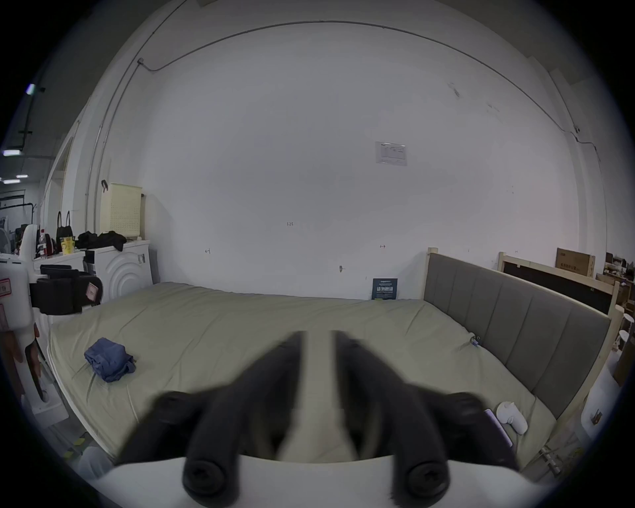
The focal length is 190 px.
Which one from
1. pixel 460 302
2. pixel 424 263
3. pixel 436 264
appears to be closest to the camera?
pixel 460 302

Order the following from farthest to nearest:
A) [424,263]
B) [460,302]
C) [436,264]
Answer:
[424,263] > [436,264] > [460,302]

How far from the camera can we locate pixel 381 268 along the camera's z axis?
47.82 inches

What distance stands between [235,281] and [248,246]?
0.286 m

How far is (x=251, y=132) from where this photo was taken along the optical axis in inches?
44.54

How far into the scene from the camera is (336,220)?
3.907ft

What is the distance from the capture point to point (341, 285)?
124.5cm

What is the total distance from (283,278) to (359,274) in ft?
1.671

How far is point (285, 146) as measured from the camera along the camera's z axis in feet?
3.730

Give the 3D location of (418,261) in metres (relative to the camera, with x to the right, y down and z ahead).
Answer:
(0.701, 0.051, 1.188)

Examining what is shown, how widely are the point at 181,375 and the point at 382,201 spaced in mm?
1347

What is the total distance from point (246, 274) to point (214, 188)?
2.251ft

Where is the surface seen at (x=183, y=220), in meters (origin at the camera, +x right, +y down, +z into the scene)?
(-1.080, -0.271, 1.247)

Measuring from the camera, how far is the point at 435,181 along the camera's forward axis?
1.103 m

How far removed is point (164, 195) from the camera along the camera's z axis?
1.230 m

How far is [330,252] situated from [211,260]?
89.6cm

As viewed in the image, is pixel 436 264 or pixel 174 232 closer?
pixel 436 264

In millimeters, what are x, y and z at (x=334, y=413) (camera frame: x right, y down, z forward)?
(42, 398, 357)

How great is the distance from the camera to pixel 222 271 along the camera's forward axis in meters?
1.277

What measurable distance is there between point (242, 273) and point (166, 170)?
1.203m

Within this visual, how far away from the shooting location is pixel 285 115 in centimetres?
109.8

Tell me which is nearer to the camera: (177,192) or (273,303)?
(273,303)

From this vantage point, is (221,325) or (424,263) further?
(424,263)
